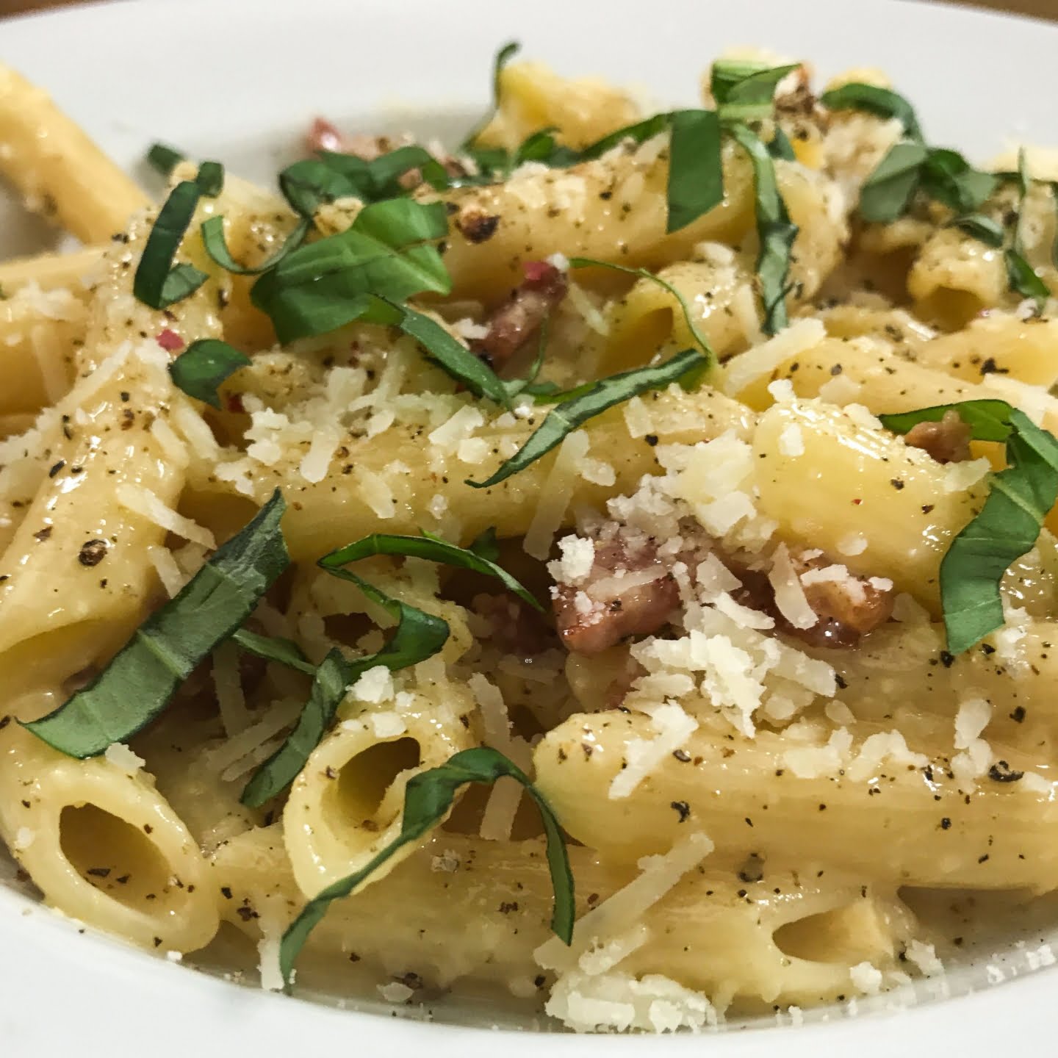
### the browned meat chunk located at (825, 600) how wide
0.007 metres

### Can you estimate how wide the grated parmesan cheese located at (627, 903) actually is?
0.003 metres

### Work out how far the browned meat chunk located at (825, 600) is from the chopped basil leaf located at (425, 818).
0.036 metres

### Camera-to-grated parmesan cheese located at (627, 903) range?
0.135 metres

